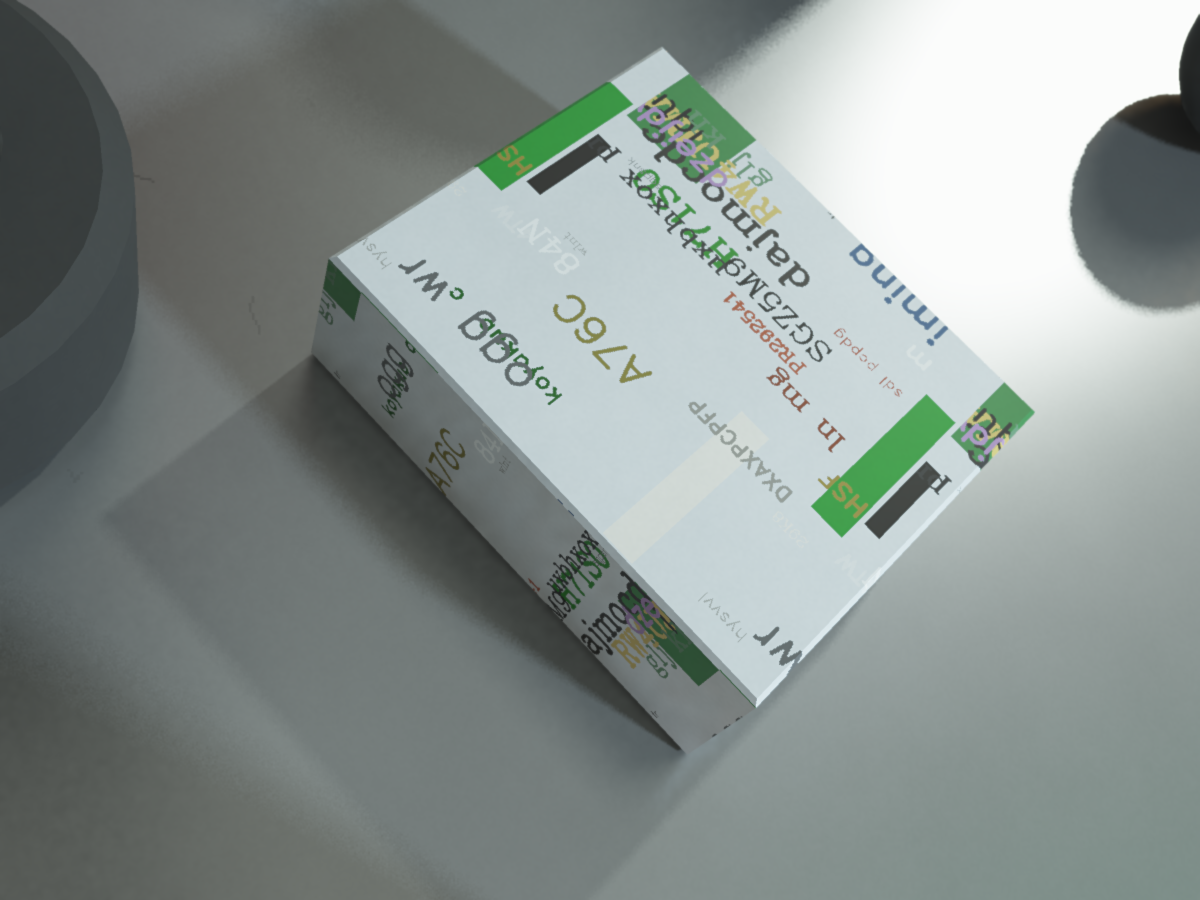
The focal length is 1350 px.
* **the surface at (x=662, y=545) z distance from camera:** 18.8cm.
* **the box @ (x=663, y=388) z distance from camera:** 19.9cm.
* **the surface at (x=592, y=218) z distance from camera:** 20.8cm.
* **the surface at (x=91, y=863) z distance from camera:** 17.7cm.
